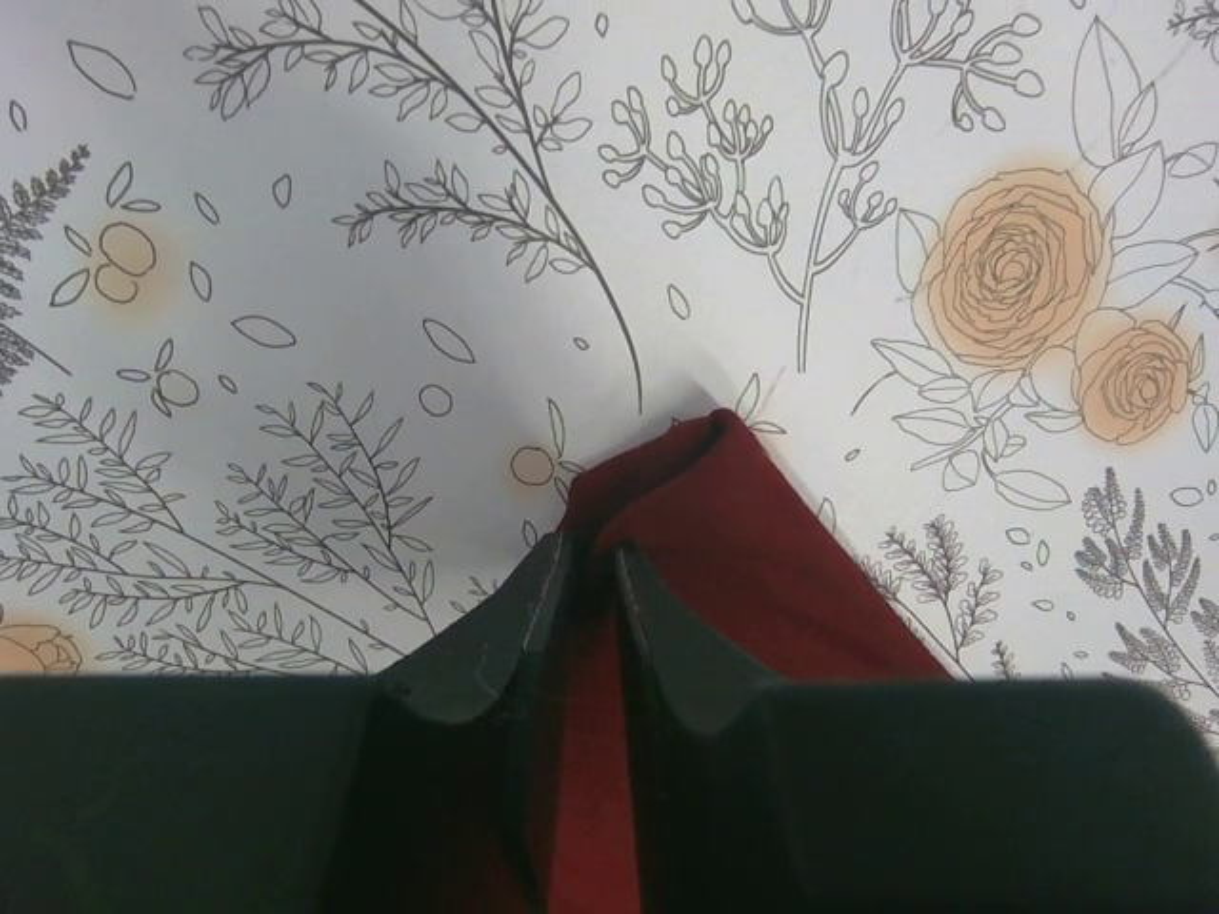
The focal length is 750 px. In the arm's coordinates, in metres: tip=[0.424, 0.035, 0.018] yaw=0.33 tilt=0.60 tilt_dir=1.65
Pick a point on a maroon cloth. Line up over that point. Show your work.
Maroon cloth: at (696, 496)
Going straight down, the gripper lands at: (587, 554)
Gap right in the image ≈ 0.021 m
Gap up in the image ≈ 0.012 m
Image right, in the arm's axes = (cos(yaw), sin(yaw)) = (cos(0.33), sin(0.33)) = (0.946, 0.324)
Image up, in the arm's axes = (-sin(yaw), cos(yaw)) = (-0.324, 0.946)
Move = gap right * image right + gap up * image up = 0.021 * (0.946, 0.324) + 0.012 * (-0.324, 0.946) = (0.016, 0.018) m
New position = tip + move = (0.424, 0.035) + (0.016, 0.018) = (0.440, 0.053) m
Length of the move = sqrt(0.016^2 + 0.018^2) = 0.024 m
Lined up already (within 0.02 m)? 0.024 >= 0.02, so no
